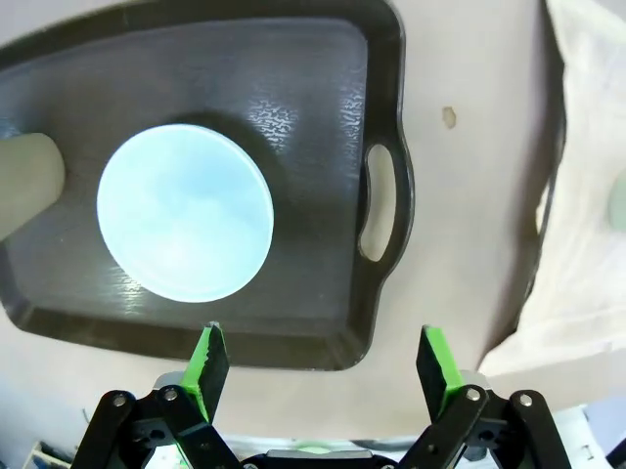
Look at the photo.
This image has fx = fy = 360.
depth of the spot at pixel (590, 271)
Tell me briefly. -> Roughly 27.1 centimeters from the viewpoint.
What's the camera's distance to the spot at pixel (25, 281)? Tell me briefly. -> Looks like 28.7 centimeters.
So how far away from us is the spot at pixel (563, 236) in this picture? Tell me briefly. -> About 25.6 centimeters.
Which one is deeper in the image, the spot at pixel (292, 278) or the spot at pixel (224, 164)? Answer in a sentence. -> My answer is the spot at pixel (292, 278).
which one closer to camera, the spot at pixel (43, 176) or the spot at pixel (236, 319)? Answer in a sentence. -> The spot at pixel (43, 176) is nearer the lens.
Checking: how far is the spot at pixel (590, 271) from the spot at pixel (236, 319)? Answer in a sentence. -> It's about 33.7 centimeters.
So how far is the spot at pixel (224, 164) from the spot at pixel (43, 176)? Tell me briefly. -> Looks like 16.2 centimeters.
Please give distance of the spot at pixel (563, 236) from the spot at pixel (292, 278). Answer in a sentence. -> My estimate is 23.6 centimeters.
